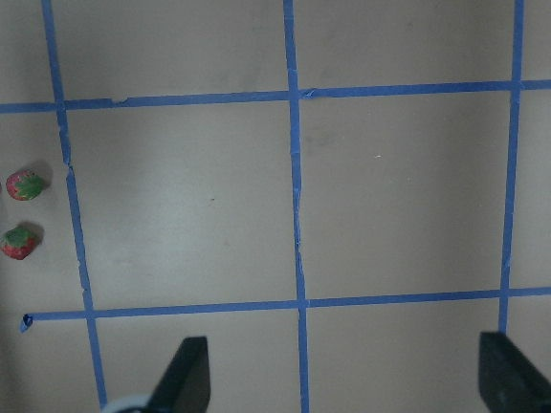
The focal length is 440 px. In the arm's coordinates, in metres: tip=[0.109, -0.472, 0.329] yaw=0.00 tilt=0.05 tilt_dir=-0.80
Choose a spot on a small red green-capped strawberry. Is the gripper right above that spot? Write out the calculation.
Small red green-capped strawberry: pixel (17, 243)
Going straight down, the gripper lands at: (312, 196)
Error right in the picture ≈ -0.315 m
Error up in the picture ≈ -0.039 m
Picture right, in the arm's axes = (cos(yaw), sin(yaw)) = (cos(0.00), sin(0.00)) = (1.000, 0.000)
Picture up, in the arm's axes = (-sin(yaw), cos(yaw)) = (0.000, 1.000)
Move = error right × picture right + error up × picture up = -0.315 × (1.000, 0.000) + (-0.039) × (0.000, 1.000) = (-0.315, -0.039) m
Goal = tip + move = (0.109, -0.472) + (-0.315, -0.039) = (-0.206, -0.511) m
Distance to move = √((-0.315)² + (-0.039)²) = 0.317 m
Lined up (within 0.02 m)? 0.317 ≥ 0.02, so no
